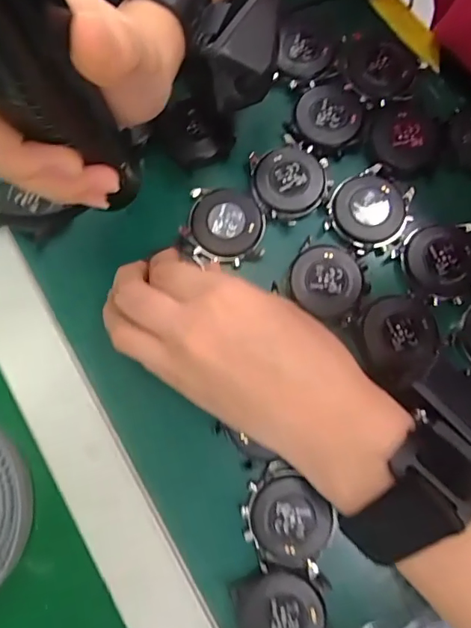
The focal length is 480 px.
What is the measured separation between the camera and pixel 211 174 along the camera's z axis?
0.988 feet

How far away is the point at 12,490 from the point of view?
0.894ft

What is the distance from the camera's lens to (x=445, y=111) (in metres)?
0.31

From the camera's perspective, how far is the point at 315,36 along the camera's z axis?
30.9cm

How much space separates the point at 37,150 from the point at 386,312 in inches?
8.00

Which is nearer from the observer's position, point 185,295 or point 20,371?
point 185,295

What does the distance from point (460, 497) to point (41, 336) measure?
0.23 meters

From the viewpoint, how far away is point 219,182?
0.30m

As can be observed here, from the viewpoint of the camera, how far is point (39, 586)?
0.890 ft

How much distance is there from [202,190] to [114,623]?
0.817 feet

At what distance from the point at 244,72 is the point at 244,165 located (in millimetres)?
81

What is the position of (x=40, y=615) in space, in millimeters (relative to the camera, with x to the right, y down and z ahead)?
(-107, 165, 268)

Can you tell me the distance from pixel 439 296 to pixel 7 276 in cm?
25.3

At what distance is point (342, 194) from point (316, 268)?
50 millimetres

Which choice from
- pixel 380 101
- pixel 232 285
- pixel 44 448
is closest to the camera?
pixel 232 285

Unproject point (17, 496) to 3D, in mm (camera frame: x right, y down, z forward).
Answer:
(-123, 103, 273)

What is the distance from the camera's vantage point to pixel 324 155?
30.5cm

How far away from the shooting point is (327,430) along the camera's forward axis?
0.680ft

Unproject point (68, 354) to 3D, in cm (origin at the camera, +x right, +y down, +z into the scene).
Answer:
(-9.9, 2.4, 28.2)

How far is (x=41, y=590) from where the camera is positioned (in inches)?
10.65

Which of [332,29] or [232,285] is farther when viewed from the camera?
[332,29]

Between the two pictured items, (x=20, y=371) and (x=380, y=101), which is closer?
(x=20, y=371)

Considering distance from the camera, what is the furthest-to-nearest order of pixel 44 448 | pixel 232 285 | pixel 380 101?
pixel 380 101, pixel 44 448, pixel 232 285
